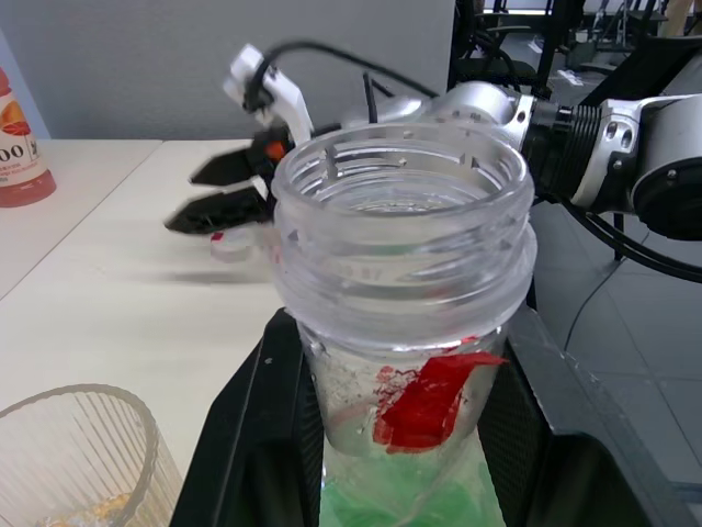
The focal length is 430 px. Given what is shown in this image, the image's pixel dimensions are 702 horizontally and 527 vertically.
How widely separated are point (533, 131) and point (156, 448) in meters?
0.260

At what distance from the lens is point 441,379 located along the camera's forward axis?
61mm

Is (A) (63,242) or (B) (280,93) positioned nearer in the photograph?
(B) (280,93)

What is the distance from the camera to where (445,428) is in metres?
0.066

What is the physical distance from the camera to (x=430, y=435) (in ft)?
0.218

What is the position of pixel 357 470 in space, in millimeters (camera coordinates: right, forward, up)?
(1, 78, -37)

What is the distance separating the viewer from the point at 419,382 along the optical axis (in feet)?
0.202

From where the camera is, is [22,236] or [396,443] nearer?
[396,443]

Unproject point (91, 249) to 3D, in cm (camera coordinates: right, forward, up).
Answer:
(-23.5, 39.0, 1.3)

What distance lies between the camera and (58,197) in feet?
1.574

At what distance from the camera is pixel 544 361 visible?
2.49 inches

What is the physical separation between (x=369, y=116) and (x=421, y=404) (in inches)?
10.93

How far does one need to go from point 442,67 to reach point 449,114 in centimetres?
35.6

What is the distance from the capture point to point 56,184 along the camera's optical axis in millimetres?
496

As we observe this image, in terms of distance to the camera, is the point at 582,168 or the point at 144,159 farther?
the point at 144,159

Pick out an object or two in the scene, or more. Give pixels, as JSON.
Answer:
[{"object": "glass", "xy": [80, 464]}]

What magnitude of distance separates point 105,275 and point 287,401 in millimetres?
354

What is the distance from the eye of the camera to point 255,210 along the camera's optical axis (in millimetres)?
320
